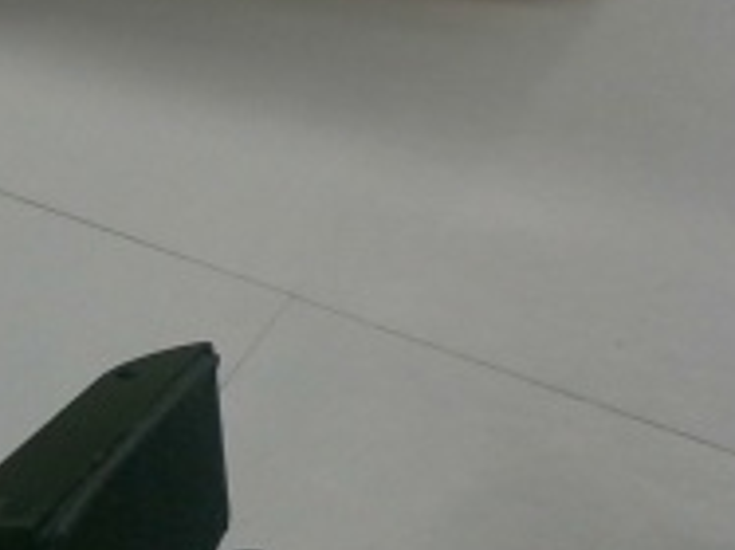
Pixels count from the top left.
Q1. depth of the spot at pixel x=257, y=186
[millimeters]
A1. 189mm

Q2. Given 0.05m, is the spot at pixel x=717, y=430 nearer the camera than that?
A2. No

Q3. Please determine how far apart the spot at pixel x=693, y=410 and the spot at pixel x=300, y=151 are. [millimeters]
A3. 103mm

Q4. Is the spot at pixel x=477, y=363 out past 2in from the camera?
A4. Yes

